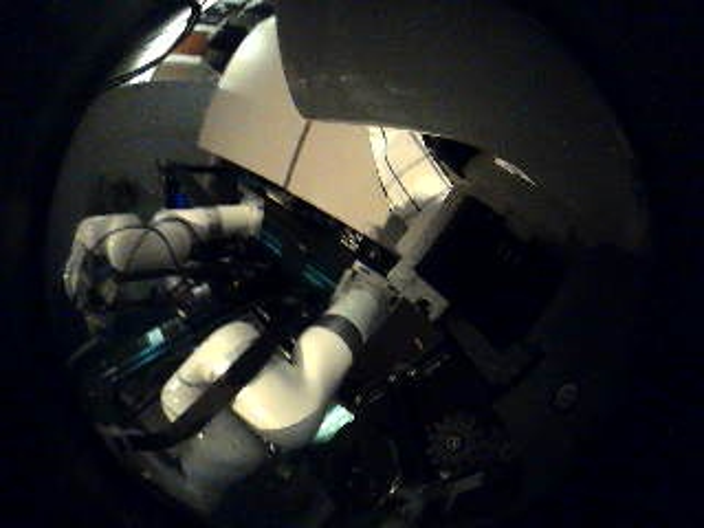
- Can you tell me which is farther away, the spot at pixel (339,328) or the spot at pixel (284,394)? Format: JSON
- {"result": "spot at pixel (339,328)"}
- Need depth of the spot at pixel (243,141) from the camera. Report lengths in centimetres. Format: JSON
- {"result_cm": 40.0}
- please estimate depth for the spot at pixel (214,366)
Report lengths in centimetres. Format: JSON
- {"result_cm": 12.5}
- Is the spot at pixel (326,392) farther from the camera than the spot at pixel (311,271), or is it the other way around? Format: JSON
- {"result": "spot at pixel (311,271)"}
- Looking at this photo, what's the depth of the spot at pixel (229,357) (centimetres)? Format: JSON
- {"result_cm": 13.7}
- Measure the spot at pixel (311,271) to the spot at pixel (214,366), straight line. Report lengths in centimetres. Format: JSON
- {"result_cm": 34.1}
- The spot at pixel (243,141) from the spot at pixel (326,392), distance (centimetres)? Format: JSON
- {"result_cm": 67.1}
